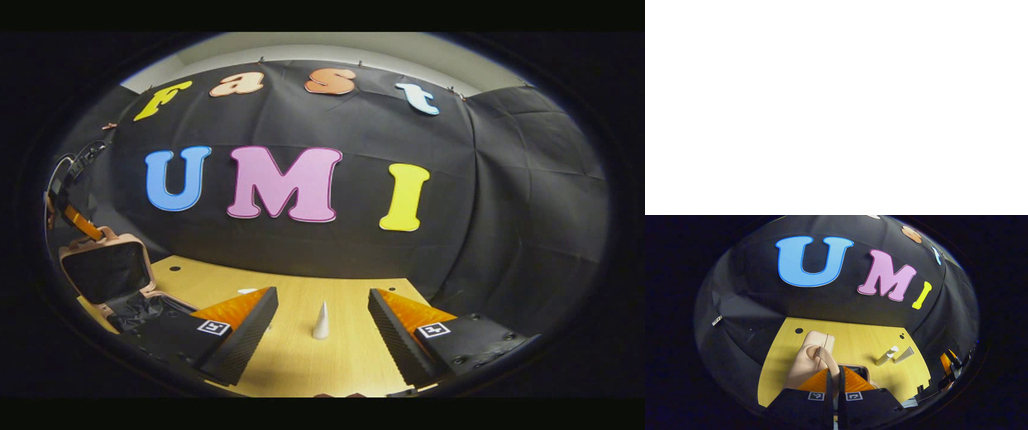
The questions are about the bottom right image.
the wooden table at 854,334 depth estimate = 65 centimetres
the white pump bottle at 885,356 vs the point at 871,348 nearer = the white pump bottle at 885,356
point-to-point distance the white pump bottle at 885,356–the pale tube at 903,355 = 16 centimetres
the pale tube at 903,355 range from camera = 45 centimetres
